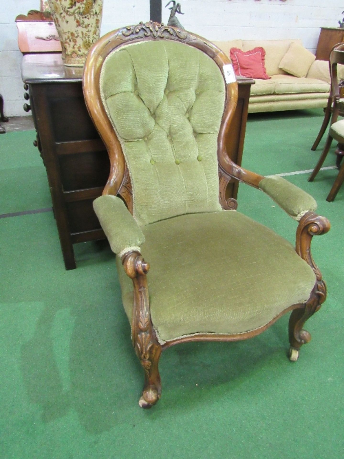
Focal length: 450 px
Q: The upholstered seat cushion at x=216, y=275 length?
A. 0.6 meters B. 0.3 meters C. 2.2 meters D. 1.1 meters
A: A. 0.6 meters
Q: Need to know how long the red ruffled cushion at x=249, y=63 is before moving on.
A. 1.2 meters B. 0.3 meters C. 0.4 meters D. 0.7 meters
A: C. 0.4 meters
